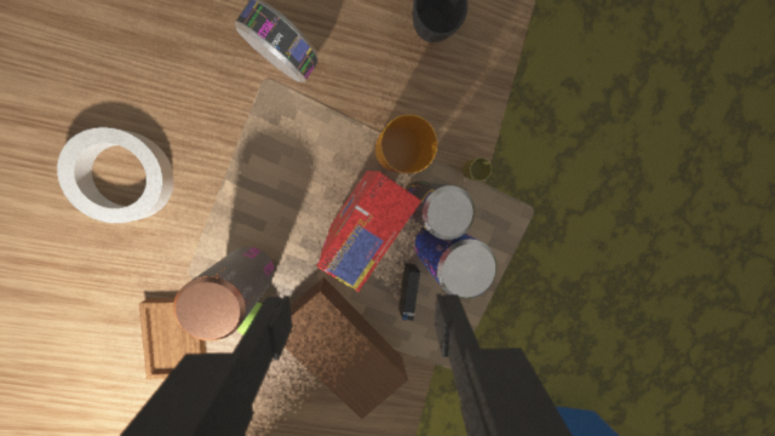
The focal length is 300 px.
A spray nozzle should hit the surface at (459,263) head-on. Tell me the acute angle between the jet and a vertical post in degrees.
0°
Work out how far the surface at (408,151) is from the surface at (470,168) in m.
0.08 m
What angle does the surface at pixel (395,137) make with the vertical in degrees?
90°
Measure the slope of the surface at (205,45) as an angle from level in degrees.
0°
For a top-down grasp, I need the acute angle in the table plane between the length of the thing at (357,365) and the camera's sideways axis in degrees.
50°
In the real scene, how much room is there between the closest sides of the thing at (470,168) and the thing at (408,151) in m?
0.06 m
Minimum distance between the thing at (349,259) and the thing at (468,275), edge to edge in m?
0.07 m
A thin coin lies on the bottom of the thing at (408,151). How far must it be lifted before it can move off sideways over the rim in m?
0.08 m
